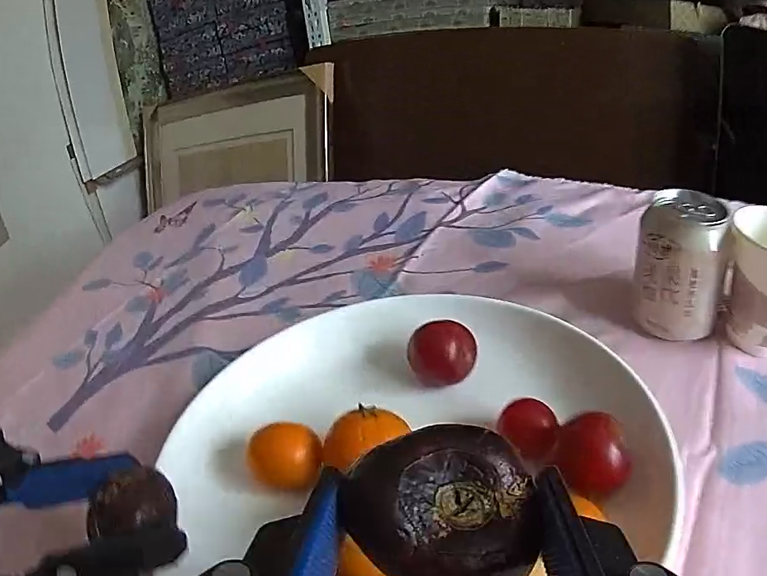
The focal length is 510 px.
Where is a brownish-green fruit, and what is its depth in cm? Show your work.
Position in the image: (436, 505)
Edge pixels: (355, 539), (532, 494)
Apparent size = √((532 − 355)² + (539 − 494)²) = 183 px
True size ≈ 4.0 cm
Distance from the camera = focal length × true size ÷ apparent size = 510 × 4.0 ÷ 183 = 11.1 cm
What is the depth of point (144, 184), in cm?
136.6
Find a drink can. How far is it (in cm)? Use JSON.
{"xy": [684, 225], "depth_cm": 27.8}
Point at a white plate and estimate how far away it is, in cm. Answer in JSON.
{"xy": [340, 359], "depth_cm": 32.0}
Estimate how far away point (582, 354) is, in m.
0.28
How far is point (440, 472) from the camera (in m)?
0.11
